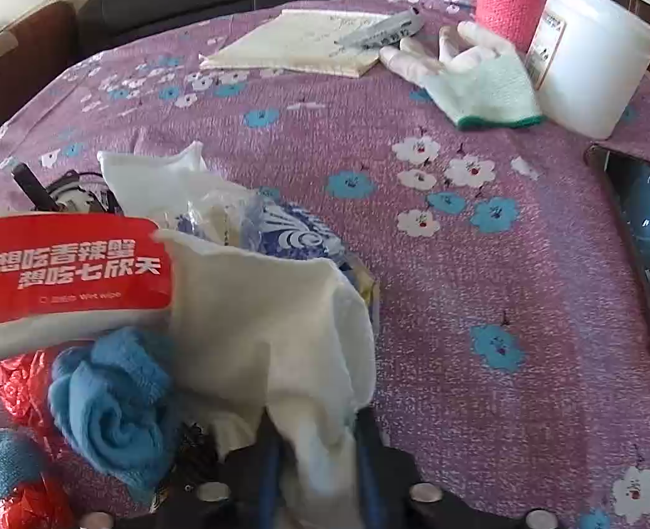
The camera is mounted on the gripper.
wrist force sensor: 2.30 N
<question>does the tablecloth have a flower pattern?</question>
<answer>yes, it does</answer>
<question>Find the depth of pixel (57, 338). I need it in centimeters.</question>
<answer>9.3 cm.</answer>
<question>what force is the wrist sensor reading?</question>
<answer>The wrist sensor reads 2.30 N.</answer>
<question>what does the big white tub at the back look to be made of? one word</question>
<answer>plastic</answer>
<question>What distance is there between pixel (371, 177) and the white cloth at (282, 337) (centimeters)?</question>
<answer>13.5 cm.</answer>
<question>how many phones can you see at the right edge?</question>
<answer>just one</answer>
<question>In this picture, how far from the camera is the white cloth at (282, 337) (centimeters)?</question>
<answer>9.9 cm.</answer>
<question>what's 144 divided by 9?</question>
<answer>it's 16</answer>
